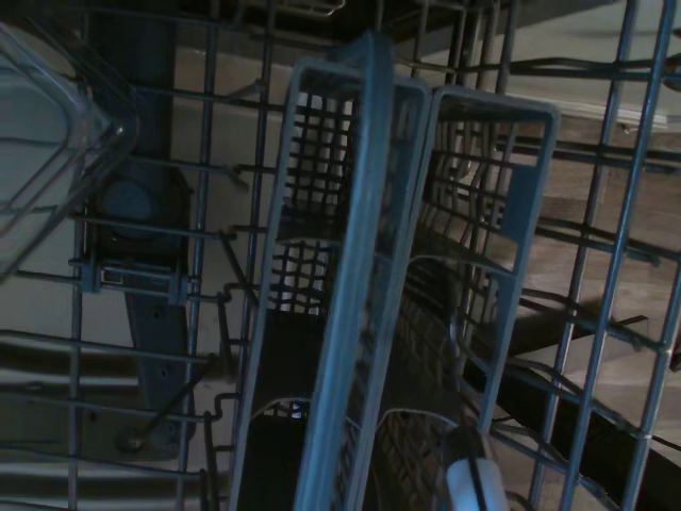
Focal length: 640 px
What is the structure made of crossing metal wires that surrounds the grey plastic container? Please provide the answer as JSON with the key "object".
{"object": "dishwasher rack"}
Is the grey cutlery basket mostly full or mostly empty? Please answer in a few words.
Mostly empty.
Where along the depth axis is the cutlery basket at (366, 267), counting from the camera? [metres] Roughly is fine.
That's 0.12m.
I need to know if point (278, 392) is closer than 0.5m to the camera.
Yes.
From the camera's point of view, which is nearer: point (298, 317) or point (329, 61)?
It looks like point (329, 61) is nearer.
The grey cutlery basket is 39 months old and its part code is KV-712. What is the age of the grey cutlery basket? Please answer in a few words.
39 months.
For this image, determine the depth of point (263, 448). [metres] Roughly is fine.
Roughly 0.32m.
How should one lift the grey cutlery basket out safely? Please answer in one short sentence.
Grasp the long central handle firmly and lift the basket straight up from its base.
